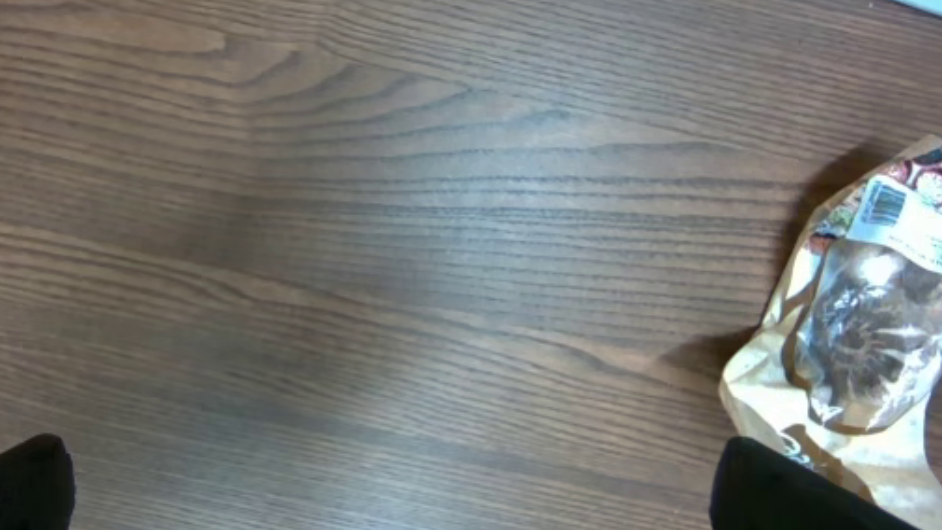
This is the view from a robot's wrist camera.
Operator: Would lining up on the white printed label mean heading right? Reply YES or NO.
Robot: YES
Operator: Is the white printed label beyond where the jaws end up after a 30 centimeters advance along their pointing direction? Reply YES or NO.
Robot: NO
